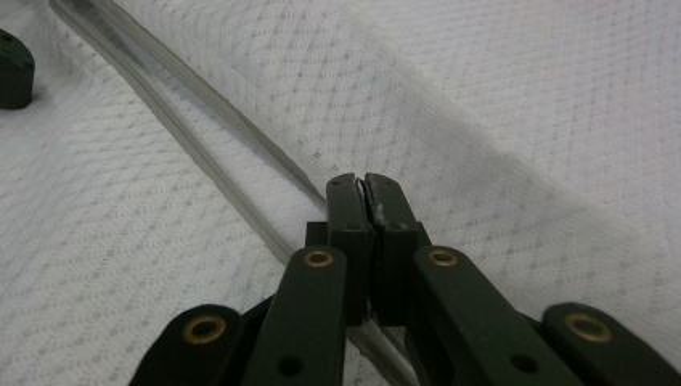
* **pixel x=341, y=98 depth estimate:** 5.4 in.
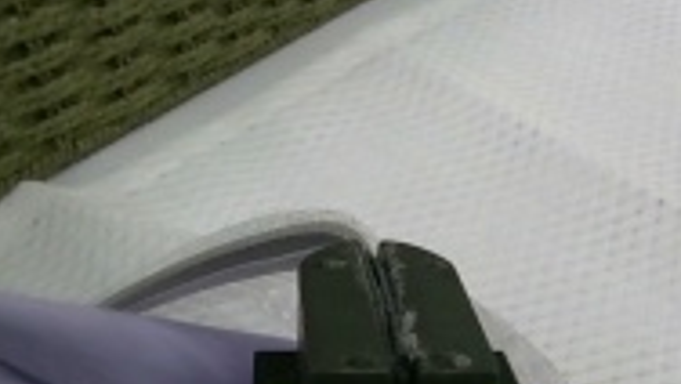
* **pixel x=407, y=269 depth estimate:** 4.1 in.
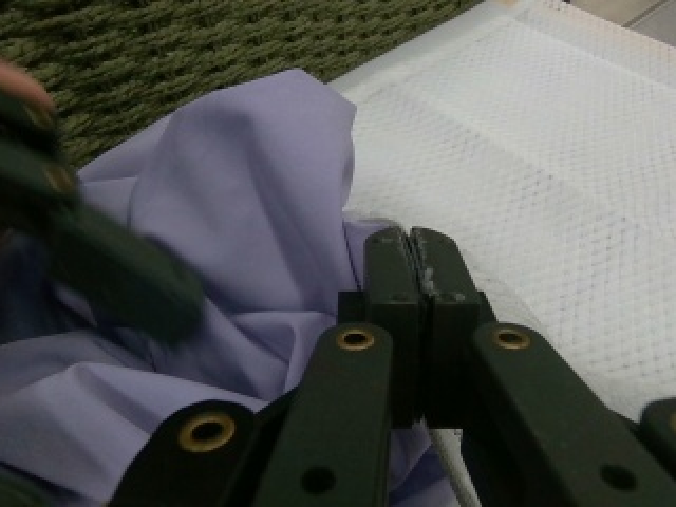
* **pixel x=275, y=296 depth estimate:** 4.9 in.
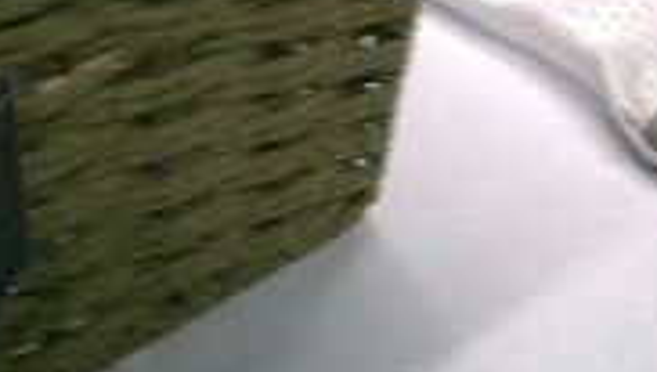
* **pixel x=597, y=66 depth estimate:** 9.7 in.
